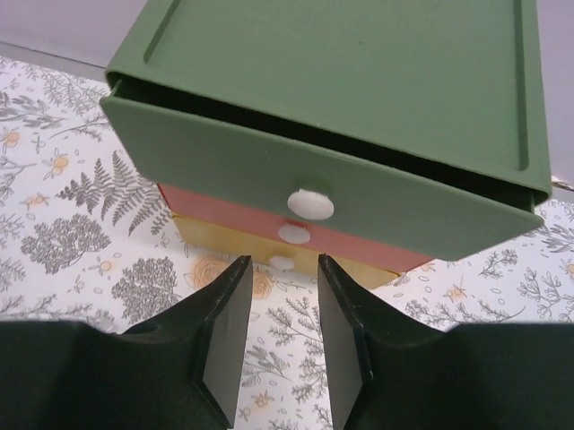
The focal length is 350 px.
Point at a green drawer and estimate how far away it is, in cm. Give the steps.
Location: (399, 109)
Edge pixels: (115, 129), (544, 129)
Size in pixels = 544 - 115 = 429 px
Real size ≈ 19.0 cm
Depth = focal length · real size / size in pixels = 350 · 19.0 / 429 = 15.5 cm
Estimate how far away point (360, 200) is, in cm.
16.5
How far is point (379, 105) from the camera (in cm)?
14.8
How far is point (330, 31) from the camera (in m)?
0.16
